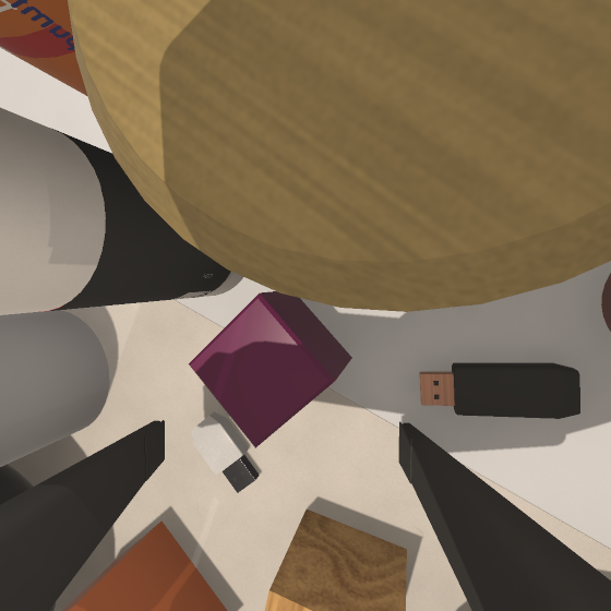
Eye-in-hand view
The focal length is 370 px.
Q: What is the lateral distance, with direction, from the gripper tips to the block at (270,363)?
A: Left by 0.002 m
Q: Checking alignment with the bottle: does the arm go left or right?
A) left B) right
A: A
Q: How much space is there between your fingertips and the USB stick at (505,390)?
A) 0.085 m B) 0.235 m C) 0.119 m D) 0.167 m
A: A
